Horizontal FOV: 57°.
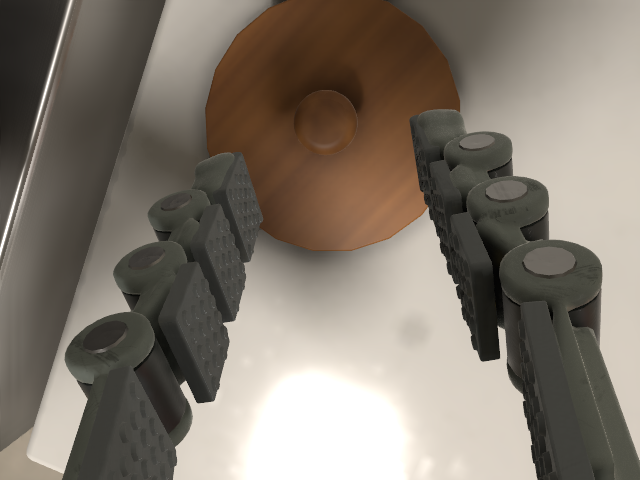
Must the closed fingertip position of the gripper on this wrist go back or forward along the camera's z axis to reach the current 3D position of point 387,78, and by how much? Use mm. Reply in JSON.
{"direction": "forward", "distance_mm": 63}

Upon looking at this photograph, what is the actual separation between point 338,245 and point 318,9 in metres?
0.086

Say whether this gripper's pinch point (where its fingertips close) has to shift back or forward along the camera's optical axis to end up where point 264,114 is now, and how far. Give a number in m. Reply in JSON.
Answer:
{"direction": "forward", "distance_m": 0.070}

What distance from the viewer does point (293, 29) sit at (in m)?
0.214

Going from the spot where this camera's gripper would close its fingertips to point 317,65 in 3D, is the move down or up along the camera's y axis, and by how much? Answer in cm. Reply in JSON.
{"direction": "up", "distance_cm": 5.4}

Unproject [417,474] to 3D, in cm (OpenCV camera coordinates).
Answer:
(4.1, 9.9, 24.7)

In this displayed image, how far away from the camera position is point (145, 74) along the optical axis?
23.6 centimetres

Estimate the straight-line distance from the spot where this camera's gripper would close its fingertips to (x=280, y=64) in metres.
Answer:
0.088

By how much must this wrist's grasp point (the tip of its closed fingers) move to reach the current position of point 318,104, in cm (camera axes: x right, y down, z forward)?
(-0.4, -3.6, 4.8)

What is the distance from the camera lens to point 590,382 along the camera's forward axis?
0.077 metres

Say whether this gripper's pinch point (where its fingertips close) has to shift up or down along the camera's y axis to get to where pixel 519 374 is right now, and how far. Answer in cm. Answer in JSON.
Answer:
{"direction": "down", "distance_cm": 3.2}

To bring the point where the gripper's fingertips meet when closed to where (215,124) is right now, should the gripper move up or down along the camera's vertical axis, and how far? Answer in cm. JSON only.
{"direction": "up", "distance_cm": 3.4}

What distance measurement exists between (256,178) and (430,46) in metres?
0.080

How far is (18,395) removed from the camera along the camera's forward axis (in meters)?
0.265

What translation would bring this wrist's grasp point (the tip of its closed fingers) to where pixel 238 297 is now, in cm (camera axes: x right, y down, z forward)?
(-2.2, 2.3, -1.0)

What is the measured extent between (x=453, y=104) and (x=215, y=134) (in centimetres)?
8.9

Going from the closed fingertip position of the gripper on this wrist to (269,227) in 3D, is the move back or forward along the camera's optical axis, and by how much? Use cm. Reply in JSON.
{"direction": "forward", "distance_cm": 7.6}

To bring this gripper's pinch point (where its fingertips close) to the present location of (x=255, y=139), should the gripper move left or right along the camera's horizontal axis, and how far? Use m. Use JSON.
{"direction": "left", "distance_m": 0.027}

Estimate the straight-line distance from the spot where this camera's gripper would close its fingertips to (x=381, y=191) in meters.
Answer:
0.073

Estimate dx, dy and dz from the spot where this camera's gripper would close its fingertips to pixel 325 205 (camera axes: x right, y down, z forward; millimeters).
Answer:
(-1, -3, 73)
